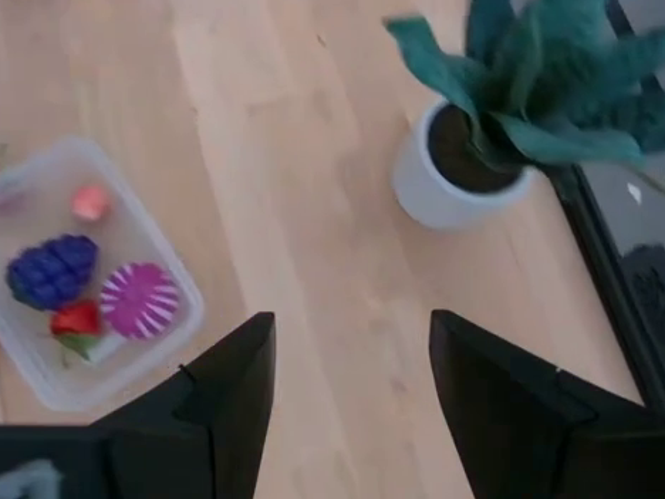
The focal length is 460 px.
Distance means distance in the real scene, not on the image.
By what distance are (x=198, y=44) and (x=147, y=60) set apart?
48mm

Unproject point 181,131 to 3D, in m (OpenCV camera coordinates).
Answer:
(-0.131, -0.102, 0.390)

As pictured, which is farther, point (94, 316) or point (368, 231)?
point (368, 231)

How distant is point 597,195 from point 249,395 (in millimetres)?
428

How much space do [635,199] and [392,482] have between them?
1.46 meters

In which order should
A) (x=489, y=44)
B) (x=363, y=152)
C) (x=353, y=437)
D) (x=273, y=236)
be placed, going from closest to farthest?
(x=489, y=44) < (x=353, y=437) < (x=273, y=236) < (x=363, y=152)

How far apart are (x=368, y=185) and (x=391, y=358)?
0.15 m

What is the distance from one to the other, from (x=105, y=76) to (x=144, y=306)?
21.8 cm

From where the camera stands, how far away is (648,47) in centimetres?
23.4

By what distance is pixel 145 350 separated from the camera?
1.124 ft

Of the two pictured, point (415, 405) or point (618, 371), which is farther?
point (618, 371)

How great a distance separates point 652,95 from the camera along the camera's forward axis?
26.0cm

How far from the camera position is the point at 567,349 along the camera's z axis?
1.314 feet

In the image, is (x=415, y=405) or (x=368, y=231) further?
(x=368, y=231)

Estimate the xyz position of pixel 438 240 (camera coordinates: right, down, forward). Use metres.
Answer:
(0.091, -0.007, 0.405)

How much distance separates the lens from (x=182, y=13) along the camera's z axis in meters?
0.42

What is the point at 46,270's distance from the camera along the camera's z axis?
30.3cm

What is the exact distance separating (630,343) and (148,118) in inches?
17.86

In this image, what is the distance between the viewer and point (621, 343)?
40.7 cm

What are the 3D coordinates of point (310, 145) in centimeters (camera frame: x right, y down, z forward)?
(-2.0, -9.2, 40.6)

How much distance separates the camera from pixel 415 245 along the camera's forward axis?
15.76 inches

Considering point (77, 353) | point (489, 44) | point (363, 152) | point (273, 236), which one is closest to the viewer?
point (489, 44)

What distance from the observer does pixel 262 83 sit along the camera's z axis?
41.3 centimetres
